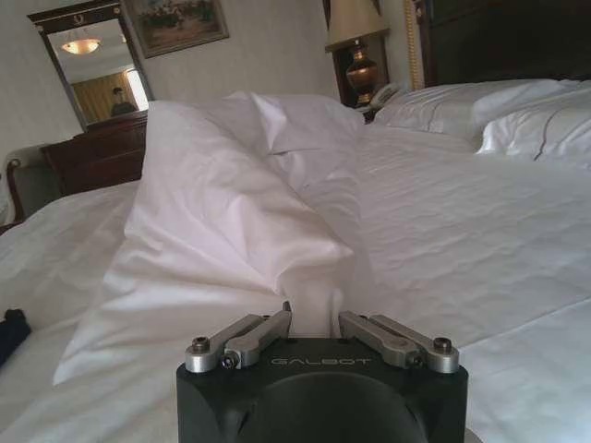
From where this photo was taken, how far away is the spot at <18, 144>?
The camera is 3.29m from the spot at <18, 144>.
From where this photo was taken, how far away is the spot at <457, 99>?
The camera is 1.35m from the spot at <457, 99>.
From where this photo was taken, how far away is the spot at <410, 112>?
The camera is 1.56m from the spot at <410, 112>.
From where this photo was taken, how far away is the spot at <102, 14>?
The camera is 3.07m from the spot at <102, 14>.
From where this photo was taken, how far away is the spot at <52, 124>?
The camera is 3.29m from the spot at <52, 124>.
From where this photo was taken, how far away is the spot at <155, 65>?
The camera is 3.31m from the spot at <155, 65>.
Compute the norm of the vector from the spot at <155, 65> to the spot at <457, 99>.
Around 2.88m, point to point.
If I'm looking through this camera, how far away is the spot at <262, 25>?
Its depth is about 3.36m.
